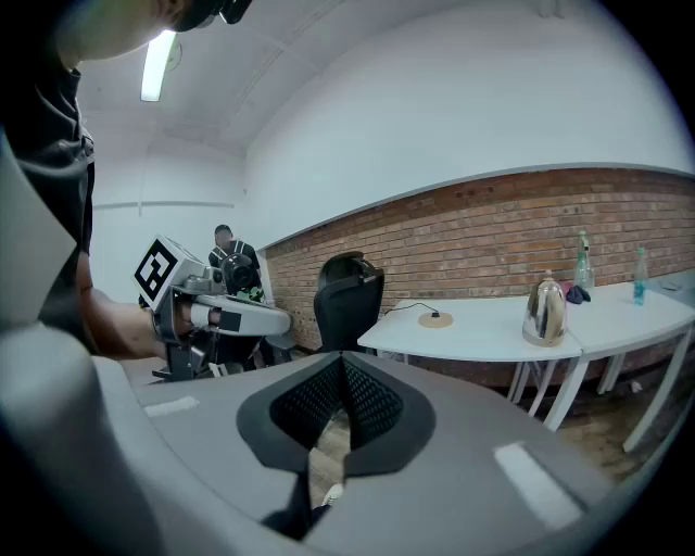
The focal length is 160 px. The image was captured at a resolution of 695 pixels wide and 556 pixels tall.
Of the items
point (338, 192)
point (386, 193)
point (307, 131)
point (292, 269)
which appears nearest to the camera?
point (386, 193)

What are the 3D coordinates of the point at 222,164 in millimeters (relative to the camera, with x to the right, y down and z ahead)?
(-1912, -1681, 1968)

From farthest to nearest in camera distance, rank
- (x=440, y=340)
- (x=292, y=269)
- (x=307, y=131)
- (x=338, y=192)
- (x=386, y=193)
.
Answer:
(x=292, y=269)
(x=307, y=131)
(x=338, y=192)
(x=386, y=193)
(x=440, y=340)

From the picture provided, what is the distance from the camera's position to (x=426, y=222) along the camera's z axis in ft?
3.217

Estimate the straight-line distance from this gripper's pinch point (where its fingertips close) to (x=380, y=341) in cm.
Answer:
59.2

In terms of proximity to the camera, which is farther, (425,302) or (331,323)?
(425,302)

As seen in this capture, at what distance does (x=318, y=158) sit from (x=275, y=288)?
1742 millimetres

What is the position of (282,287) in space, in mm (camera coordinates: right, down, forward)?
(-812, 207, 2111)

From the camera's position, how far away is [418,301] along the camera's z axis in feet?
3.417

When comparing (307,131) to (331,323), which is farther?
(307,131)

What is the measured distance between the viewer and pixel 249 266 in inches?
48.27

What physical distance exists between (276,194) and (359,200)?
114.4 cm

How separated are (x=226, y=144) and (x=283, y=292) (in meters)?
2.614

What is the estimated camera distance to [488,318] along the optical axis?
0.583 meters

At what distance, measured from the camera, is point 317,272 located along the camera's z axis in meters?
1.655

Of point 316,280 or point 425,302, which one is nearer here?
point 425,302

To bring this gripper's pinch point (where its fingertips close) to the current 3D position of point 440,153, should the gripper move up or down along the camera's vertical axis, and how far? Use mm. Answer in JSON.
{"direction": "up", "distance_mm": 723}

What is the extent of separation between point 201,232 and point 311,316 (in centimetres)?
181.8

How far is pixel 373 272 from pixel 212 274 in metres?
0.638

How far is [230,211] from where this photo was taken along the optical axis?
6.807 feet

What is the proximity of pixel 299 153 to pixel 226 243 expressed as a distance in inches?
44.80

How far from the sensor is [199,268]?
17.0cm

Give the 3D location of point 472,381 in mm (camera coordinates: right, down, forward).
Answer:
(908, 777, 862)

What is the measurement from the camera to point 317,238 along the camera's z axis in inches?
62.70

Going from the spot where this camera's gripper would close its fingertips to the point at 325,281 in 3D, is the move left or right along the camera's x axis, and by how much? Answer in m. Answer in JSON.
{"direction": "left", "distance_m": 0.077}

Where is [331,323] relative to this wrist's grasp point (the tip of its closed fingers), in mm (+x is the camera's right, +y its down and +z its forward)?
(-42, 149, 526)

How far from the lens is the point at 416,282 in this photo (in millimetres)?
1064
